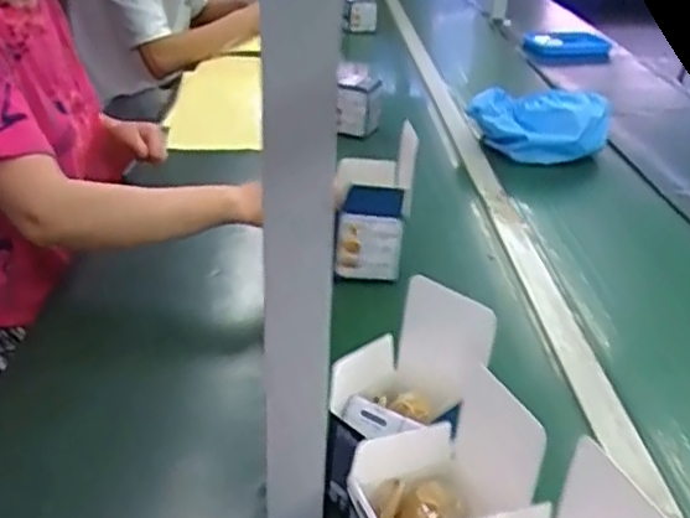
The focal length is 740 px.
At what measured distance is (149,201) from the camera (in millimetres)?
868

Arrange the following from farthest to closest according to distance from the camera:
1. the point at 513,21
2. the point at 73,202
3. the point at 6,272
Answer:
the point at 513,21
the point at 6,272
the point at 73,202

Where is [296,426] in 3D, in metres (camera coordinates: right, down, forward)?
(-0.033, 0.115, 0.508)

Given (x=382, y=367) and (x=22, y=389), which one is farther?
(x=22, y=389)

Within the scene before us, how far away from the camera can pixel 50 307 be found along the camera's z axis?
36.46 inches

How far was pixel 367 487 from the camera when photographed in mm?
510

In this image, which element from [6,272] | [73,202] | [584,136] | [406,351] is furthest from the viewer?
[584,136]

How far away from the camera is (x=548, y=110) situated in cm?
126.7

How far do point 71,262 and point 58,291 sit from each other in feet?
0.130

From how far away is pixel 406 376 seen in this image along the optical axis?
1.995ft

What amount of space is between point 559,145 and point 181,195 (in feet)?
2.315

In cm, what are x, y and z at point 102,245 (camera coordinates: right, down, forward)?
(-29.4, -1.6, 89.5)

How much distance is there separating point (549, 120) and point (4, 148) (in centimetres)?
85.5

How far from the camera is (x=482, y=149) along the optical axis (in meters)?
1.357

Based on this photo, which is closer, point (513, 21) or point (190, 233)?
point (190, 233)

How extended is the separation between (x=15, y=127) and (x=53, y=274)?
0.212 meters

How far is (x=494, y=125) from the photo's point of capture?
128.7 centimetres

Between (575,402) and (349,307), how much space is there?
32.9 centimetres

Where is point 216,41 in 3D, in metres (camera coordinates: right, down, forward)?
(-0.363, -0.612, 2.083)

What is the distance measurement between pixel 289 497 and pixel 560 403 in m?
0.307

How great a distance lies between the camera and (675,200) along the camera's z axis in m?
1.185

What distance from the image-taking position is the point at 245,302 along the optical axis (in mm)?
1003

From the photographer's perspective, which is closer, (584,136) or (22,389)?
(22,389)
